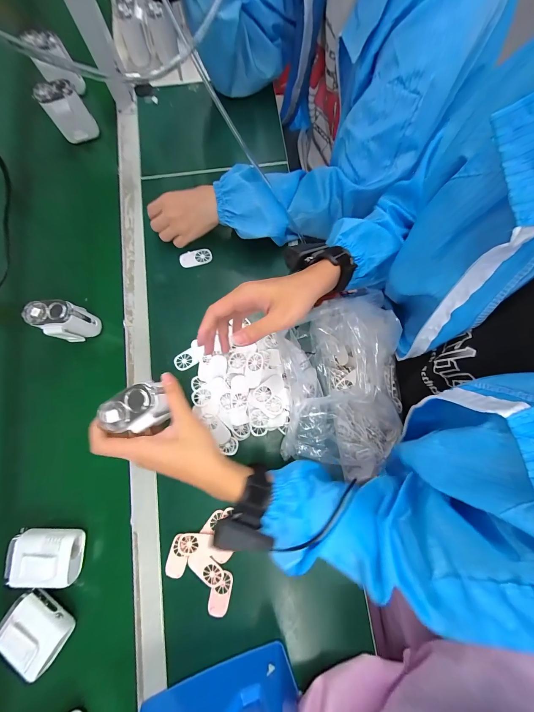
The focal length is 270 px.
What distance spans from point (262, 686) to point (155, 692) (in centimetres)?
15.9

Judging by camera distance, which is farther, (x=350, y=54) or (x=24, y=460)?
(x=24, y=460)

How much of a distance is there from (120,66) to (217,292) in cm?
50.5

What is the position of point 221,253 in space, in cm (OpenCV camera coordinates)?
(-8.7, -19.7, 51.0)

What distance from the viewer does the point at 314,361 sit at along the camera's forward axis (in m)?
0.454

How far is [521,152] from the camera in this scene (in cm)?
17.5

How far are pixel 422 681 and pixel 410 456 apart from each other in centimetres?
34.3

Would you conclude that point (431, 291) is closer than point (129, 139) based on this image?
Yes

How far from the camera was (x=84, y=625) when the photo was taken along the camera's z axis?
395 mm

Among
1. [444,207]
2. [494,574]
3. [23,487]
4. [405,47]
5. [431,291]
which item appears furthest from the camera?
[23,487]

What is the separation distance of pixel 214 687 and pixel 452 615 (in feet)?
1.046

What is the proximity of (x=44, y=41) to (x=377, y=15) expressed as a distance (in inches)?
25.03

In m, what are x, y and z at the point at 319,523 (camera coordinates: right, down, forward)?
(0.061, 0.195, 0.308)

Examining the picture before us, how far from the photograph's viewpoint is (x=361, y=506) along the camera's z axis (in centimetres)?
31.9

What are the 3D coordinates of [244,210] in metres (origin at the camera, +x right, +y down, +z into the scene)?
(-0.035, -0.228, 0.417)

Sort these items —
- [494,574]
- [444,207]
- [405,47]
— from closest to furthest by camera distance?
[494,574]
[444,207]
[405,47]

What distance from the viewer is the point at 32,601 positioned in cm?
36.8

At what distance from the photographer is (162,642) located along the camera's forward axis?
38.0 cm

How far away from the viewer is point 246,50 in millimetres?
495

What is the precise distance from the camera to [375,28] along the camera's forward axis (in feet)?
1.103

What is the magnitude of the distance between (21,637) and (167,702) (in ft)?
0.685

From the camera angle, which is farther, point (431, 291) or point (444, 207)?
point (431, 291)

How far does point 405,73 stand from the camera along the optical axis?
33.3cm
